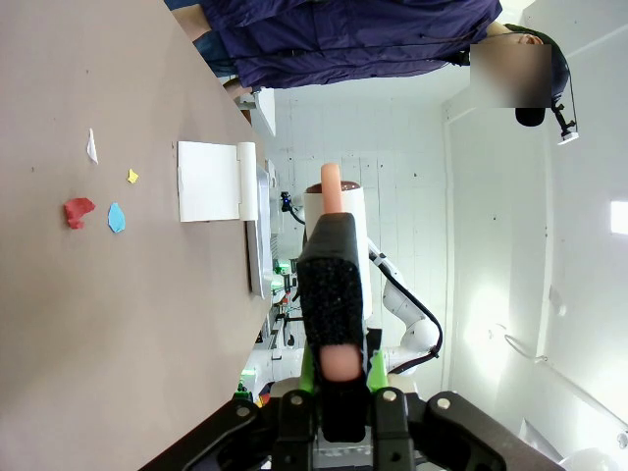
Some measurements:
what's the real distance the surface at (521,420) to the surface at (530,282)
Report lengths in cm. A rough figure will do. 120 cm
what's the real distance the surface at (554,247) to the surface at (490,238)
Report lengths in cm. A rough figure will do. 101 cm
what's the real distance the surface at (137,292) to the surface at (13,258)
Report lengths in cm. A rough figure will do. 16 cm
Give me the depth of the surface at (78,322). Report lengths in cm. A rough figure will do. 21 cm
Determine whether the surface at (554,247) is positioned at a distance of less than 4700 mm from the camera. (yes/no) Yes
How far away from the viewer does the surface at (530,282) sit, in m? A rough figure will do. 2.47 m
